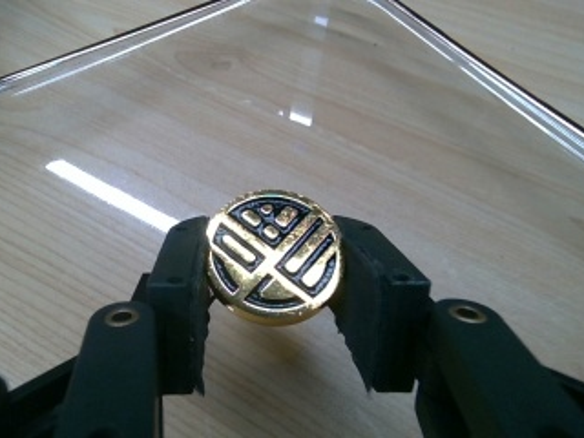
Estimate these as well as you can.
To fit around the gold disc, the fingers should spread 1.1 inches.
